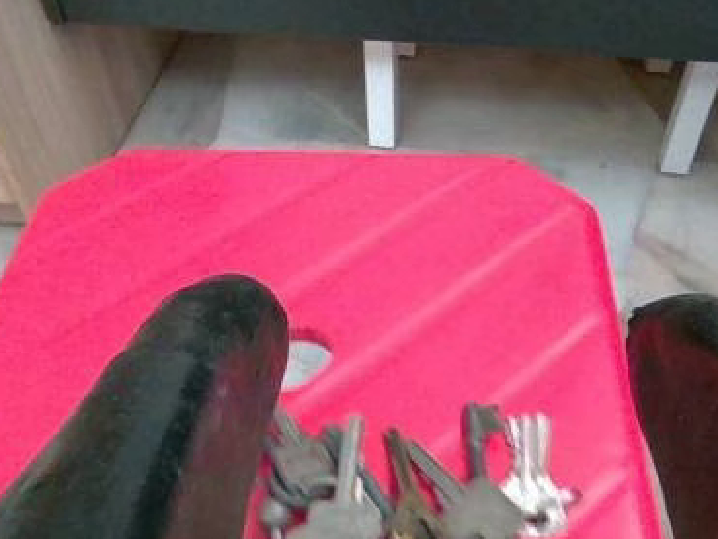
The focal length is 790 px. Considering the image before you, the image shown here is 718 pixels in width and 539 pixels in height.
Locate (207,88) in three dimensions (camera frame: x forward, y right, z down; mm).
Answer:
(1247, -233, -277)

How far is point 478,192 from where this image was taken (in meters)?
0.377

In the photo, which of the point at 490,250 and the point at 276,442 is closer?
the point at 276,442

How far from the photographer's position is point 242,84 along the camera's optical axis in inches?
49.11

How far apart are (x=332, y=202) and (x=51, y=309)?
133 mm

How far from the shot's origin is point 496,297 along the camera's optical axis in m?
0.321

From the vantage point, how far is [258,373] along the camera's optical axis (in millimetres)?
88

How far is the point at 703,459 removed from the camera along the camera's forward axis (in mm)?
78

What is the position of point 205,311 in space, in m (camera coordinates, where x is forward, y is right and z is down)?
(0.083, -0.016, 0.004)

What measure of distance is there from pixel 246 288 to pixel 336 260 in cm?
25.3

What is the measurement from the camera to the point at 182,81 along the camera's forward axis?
1262 millimetres

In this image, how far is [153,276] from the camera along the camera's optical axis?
13.80 inches

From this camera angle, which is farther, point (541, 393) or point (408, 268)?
point (408, 268)

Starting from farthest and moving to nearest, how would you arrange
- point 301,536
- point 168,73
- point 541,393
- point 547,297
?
point 168,73
point 547,297
point 541,393
point 301,536

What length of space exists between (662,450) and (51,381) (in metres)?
0.272

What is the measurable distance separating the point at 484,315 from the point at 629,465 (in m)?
0.087

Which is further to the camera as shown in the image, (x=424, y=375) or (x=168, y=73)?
(x=168, y=73)

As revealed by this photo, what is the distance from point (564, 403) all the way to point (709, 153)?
0.921 m

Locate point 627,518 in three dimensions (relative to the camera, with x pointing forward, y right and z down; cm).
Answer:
(23.6, 8.4, 7.8)

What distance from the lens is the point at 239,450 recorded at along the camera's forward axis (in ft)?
0.261

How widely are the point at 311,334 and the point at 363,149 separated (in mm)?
826

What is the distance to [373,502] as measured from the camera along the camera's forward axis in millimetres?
240

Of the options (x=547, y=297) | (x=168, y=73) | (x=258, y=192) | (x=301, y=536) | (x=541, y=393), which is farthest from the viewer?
(x=168, y=73)
